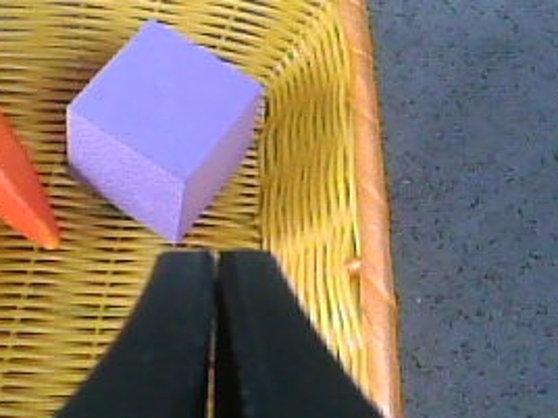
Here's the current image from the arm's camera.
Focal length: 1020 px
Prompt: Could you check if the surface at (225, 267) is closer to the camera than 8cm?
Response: No

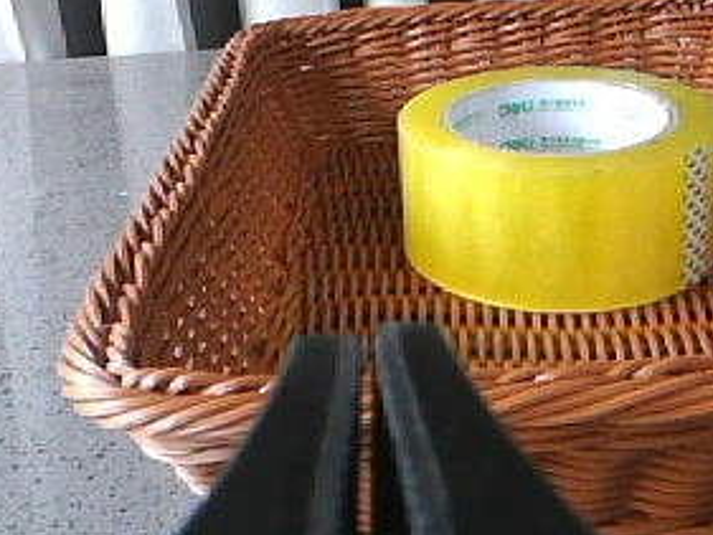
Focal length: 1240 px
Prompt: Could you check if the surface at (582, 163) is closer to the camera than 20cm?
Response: No

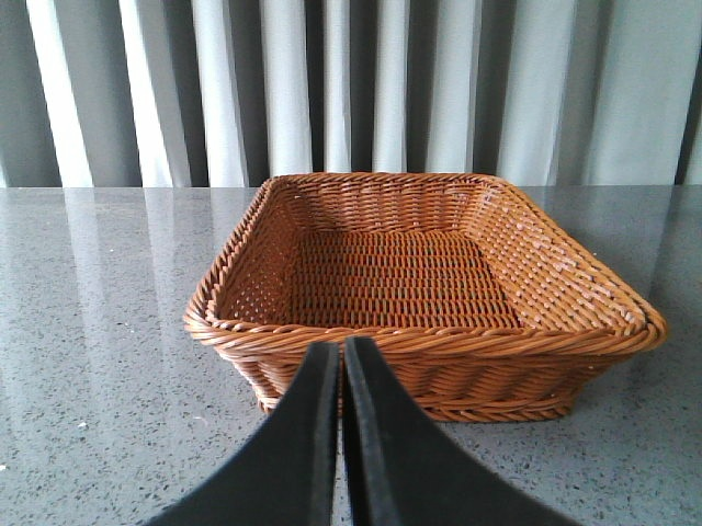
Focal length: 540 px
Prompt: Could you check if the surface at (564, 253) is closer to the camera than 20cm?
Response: No

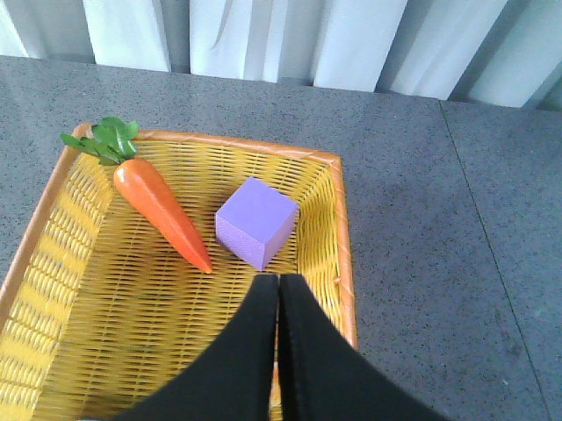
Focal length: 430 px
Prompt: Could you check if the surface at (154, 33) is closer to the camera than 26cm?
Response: No

